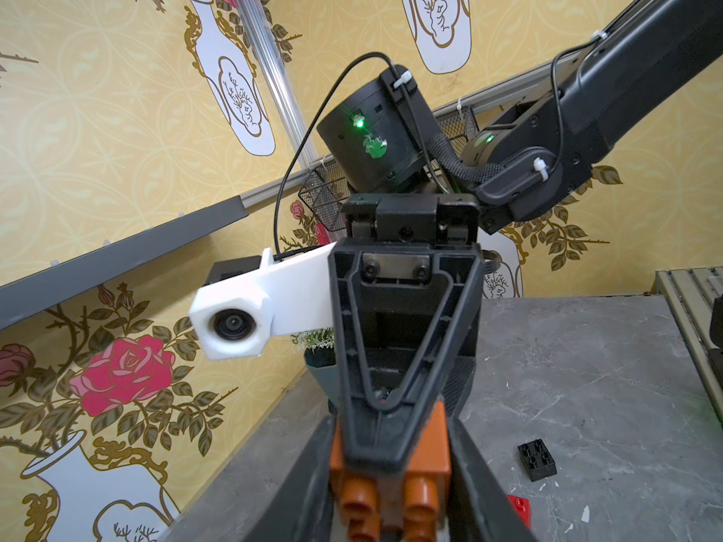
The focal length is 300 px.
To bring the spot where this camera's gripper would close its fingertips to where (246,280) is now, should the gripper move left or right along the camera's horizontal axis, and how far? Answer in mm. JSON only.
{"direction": "left", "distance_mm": 61}

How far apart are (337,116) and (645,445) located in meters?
0.473

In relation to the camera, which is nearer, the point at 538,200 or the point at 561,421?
the point at 538,200

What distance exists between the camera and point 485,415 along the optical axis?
0.455 m

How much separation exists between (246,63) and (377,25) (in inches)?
13.31

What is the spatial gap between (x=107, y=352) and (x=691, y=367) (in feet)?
2.814

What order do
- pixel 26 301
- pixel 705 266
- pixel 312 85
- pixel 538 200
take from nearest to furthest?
pixel 538 200, pixel 26 301, pixel 705 266, pixel 312 85

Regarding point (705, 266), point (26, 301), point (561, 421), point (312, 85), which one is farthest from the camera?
point (312, 85)

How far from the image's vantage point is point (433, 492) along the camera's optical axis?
0.072 m

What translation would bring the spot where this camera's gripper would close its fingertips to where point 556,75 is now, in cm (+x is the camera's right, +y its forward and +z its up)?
(10.7, 6.9, 15.5)

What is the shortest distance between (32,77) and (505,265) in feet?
2.926

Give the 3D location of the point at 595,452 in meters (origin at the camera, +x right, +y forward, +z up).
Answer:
(0.286, 0.352, -0.207)

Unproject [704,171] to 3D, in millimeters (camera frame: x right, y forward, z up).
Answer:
(581, 461, 157)

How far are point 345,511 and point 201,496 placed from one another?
626 mm

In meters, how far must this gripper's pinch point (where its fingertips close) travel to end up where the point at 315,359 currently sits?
0.453

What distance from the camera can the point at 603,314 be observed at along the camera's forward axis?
20.56 inches

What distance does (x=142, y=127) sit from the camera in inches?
22.35

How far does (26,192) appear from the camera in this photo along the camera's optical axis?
0.452 m

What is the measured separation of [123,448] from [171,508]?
13.4cm

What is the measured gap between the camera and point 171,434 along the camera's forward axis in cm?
56.5

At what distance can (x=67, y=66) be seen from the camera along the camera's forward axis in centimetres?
49.4

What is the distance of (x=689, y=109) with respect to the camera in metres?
0.441

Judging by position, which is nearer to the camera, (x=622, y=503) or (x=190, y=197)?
(x=622, y=503)

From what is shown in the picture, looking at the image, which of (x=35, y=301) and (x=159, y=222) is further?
(x=159, y=222)

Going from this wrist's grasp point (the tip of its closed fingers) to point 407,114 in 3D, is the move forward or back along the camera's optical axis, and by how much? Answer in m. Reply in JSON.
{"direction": "forward", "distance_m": 0.070}

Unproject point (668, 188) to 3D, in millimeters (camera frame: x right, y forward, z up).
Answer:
(551, 495, 139)

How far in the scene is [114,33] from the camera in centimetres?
54.5
